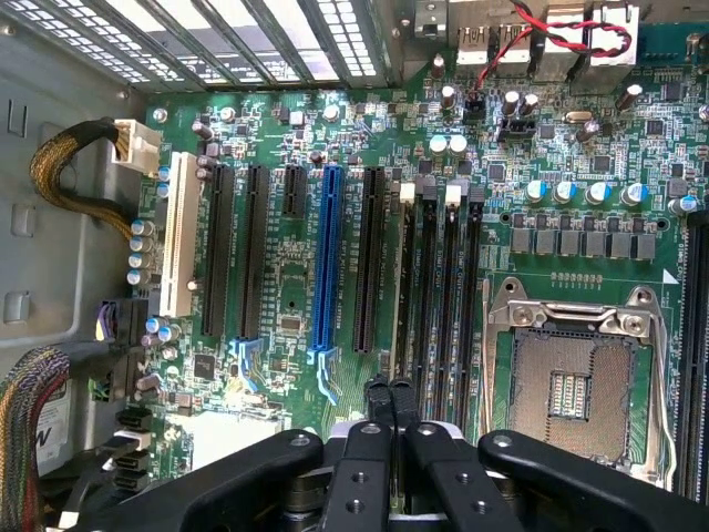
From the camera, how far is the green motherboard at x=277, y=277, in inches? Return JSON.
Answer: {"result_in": 9.0}
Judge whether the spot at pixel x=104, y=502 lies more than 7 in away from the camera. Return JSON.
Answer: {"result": true}
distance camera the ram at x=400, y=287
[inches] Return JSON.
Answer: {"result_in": 8.3}
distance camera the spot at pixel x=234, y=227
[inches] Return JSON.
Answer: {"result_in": 9.2}
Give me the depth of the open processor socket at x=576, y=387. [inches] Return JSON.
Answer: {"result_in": 7.7}
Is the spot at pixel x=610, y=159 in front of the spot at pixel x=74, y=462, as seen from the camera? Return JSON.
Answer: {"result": true}
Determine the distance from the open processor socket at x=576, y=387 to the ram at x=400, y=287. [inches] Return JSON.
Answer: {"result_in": 3.6}
